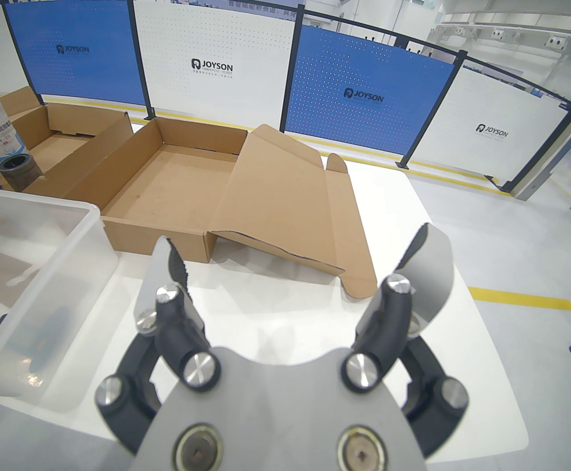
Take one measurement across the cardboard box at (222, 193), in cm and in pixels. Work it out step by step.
Physical span ~ 48.0 cm
Edge pixels: (94, 168), (360, 221)
Apparent span = sqrt((360 - 94)**2 + (221 - 168)**2) = 271 px
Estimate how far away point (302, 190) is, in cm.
42.6
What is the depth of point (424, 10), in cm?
213.4
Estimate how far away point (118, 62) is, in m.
2.004
